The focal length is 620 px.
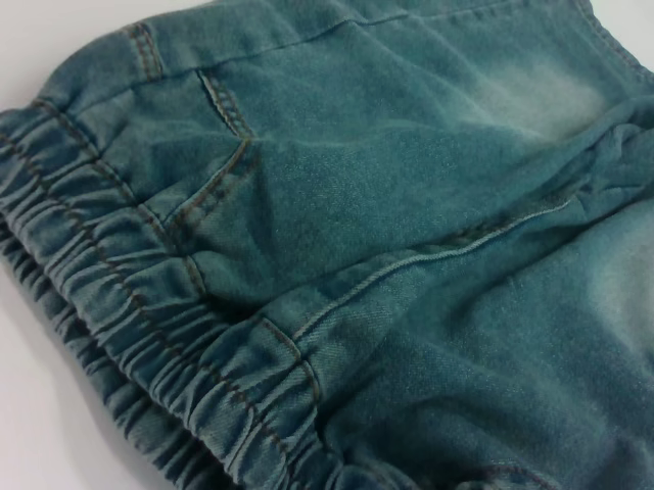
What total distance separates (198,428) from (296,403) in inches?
1.26

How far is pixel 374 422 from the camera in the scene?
0.219 metres

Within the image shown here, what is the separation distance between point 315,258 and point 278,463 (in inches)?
2.93

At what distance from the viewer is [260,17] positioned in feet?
0.963

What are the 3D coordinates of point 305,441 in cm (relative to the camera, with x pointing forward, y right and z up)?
(20.2, -0.5, -6.2)

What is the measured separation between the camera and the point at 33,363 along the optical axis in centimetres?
20.1

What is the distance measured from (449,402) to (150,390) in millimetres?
107

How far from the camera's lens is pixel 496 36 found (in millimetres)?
436

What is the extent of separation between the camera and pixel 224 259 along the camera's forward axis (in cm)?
21.8

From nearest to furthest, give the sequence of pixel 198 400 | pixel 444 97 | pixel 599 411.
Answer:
pixel 198 400
pixel 599 411
pixel 444 97

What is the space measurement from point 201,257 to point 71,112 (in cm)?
7.4

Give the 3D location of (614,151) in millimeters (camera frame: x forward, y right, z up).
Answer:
(350, 164, 54)

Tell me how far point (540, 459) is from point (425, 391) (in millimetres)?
51

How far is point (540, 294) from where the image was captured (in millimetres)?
280

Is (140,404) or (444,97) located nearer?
(140,404)

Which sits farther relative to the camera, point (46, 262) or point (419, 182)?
point (419, 182)

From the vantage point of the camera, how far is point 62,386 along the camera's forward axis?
20.1 cm

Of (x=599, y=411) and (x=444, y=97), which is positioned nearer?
(x=599, y=411)

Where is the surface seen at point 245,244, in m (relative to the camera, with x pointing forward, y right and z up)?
(0.224, -0.027, 0.001)

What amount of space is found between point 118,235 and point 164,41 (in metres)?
0.098

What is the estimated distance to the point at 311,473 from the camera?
20.0 centimetres

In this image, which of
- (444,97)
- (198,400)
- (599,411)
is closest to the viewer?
(198,400)

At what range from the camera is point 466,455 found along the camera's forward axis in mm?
220
